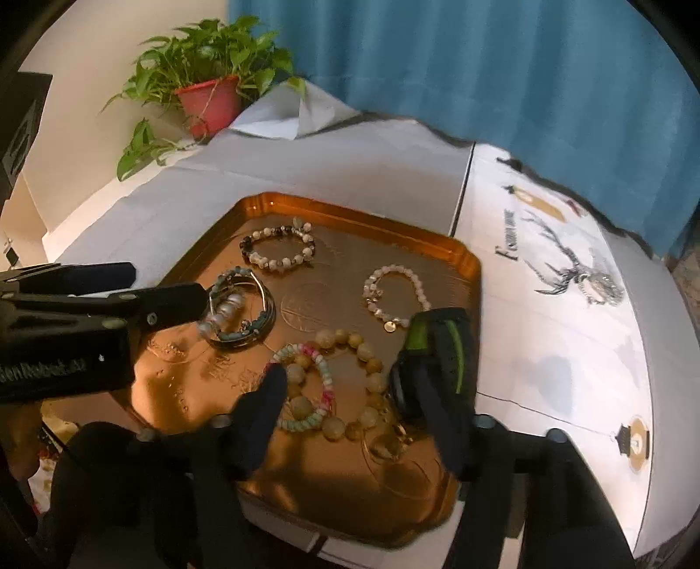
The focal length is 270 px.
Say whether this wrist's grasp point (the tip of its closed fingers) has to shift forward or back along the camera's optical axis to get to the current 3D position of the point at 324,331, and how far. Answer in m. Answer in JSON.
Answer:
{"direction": "forward", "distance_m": 0.050}

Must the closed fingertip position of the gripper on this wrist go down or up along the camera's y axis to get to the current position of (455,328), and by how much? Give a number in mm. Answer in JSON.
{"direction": "up", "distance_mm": 21}

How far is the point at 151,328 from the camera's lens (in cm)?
8.3

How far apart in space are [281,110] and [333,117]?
112 mm

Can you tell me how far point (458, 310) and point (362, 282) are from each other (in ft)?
0.347

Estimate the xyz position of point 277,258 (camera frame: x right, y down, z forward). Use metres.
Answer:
(-0.066, -0.034, 0.233)

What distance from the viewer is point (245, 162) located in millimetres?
372

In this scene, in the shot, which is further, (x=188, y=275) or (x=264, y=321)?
(x=188, y=275)

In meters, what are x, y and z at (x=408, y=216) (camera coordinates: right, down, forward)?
(0.065, -0.090, 0.290)

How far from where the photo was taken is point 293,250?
24.1 cm

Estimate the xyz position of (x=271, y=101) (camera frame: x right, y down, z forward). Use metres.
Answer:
(-0.160, -0.395, 0.425)

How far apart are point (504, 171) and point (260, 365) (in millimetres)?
545

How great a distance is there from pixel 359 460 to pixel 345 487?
0.019 m

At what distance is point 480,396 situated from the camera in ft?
0.527

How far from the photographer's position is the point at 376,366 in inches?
6.57

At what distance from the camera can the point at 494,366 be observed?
0.576 ft

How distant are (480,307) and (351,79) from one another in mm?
564

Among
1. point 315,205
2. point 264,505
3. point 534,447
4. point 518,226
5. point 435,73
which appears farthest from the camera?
point 435,73

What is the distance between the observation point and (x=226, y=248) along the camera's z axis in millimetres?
239

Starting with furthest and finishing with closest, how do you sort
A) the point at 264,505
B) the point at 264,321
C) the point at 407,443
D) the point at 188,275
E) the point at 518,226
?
the point at 518,226
the point at 188,275
the point at 264,321
the point at 407,443
the point at 264,505

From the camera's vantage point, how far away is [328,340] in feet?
0.578

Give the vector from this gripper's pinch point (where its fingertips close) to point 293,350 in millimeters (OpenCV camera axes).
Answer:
(-38, -2, 39)

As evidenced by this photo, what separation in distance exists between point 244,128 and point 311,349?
51.2 centimetres

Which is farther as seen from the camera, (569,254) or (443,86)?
(443,86)

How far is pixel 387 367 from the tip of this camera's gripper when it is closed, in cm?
5.1

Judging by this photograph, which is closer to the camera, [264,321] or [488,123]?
[264,321]

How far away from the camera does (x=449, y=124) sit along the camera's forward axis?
45.2cm
